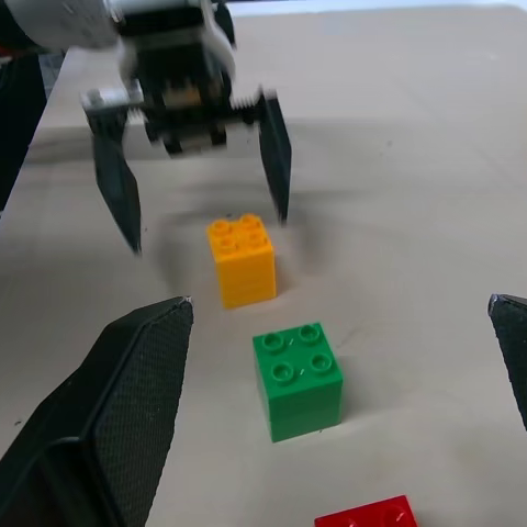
(1) open gripper how much for the green cube? (in centimeters) Reply in plain English.
Solution: About 3.3 centimetres.
